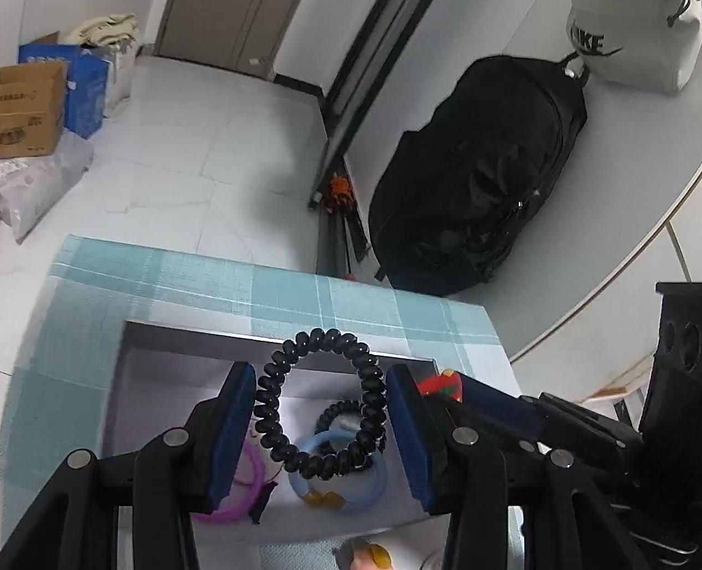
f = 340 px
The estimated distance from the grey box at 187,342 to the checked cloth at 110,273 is 11.1 centimetres.
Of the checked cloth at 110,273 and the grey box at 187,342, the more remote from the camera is the checked cloth.
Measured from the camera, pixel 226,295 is 24.1 centimetres away.
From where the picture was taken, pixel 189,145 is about 107.6 centimetres away.
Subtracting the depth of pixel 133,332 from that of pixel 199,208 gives 75.7 centimetres.
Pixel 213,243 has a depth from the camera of 83.2 centimetres.
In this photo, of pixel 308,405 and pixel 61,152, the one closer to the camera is pixel 308,405.
